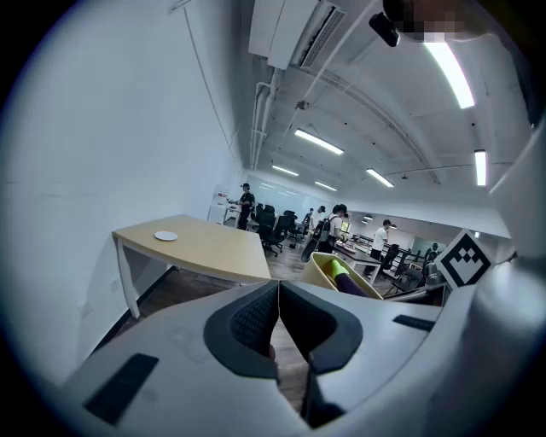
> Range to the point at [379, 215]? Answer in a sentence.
The point at [379, 215] appears at a camera distance of 15.0 feet.
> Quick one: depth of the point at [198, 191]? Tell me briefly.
The point at [198, 191] sits 5.5 feet from the camera.
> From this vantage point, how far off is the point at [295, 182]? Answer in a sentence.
The estimated depth of the point at [295, 182] from the camera is 16.4 feet.
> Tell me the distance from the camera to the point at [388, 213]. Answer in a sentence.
Looking through the camera, the point at [388, 213] is about 13.7 feet away.
